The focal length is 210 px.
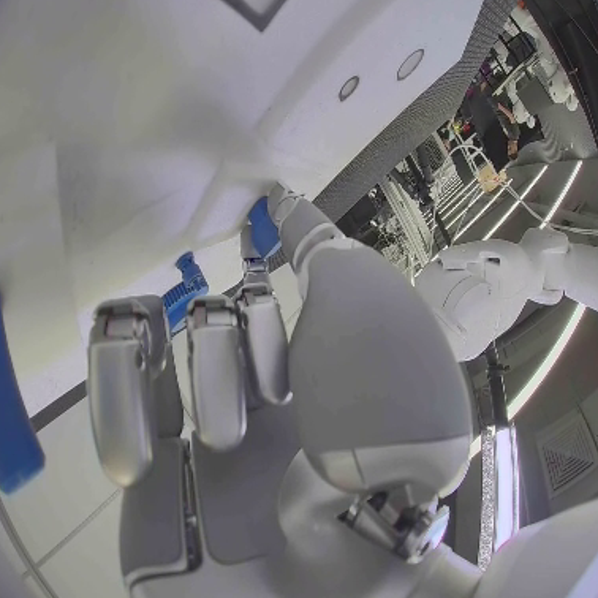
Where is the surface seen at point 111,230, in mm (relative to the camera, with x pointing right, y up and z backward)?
(-75, 20, -64)

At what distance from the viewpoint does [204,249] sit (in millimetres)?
148

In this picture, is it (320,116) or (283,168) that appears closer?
(320,116)

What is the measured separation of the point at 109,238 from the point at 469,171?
175.36 inches

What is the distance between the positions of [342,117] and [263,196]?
2.59 inches

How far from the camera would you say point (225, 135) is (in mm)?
71

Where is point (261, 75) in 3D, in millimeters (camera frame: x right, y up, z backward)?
(-13, 61, -56)

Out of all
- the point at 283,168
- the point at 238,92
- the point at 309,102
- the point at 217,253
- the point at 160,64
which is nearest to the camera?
the point at 160,64

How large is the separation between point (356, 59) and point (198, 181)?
3.29 inches

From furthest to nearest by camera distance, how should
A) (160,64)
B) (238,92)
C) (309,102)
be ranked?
(309,102), (238,92), (160,64)

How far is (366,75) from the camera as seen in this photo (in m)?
0.080

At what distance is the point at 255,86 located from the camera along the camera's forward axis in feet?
0.192

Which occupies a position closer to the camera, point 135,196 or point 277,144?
point 135,196

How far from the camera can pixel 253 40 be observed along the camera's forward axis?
0.043 metres

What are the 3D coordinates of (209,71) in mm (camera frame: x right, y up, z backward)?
(-26, 52, -44)

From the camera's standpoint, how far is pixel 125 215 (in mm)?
65

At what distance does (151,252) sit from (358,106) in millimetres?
139

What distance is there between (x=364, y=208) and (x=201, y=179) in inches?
68.04

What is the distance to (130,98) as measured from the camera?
0.034 meters

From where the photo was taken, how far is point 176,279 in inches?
6.14

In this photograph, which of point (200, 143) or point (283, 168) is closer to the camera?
point (200, 143)

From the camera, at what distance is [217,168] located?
8.4cm

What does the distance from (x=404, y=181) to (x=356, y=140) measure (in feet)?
1.935
